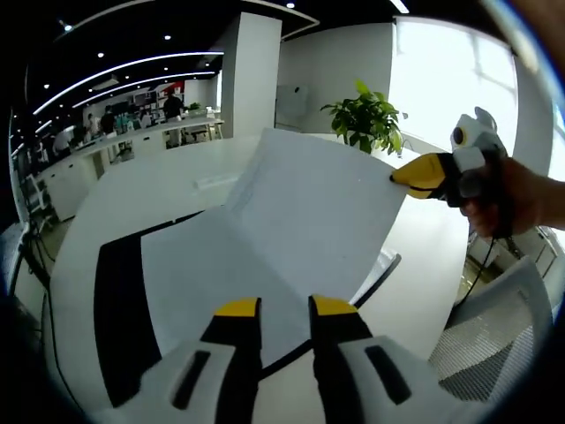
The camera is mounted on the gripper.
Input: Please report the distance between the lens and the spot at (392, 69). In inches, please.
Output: Roughly 62.4 inches from the viewpoint.
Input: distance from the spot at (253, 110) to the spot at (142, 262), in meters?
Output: It comes to 2.914 meters.
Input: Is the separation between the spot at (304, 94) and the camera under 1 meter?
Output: no
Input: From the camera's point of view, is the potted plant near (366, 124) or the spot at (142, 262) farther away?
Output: Probably the potted plant near (366, 124).
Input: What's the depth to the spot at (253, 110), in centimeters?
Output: That's 260.0 centimeters.
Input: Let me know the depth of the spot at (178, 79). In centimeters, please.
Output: About 420.8 centimeters.
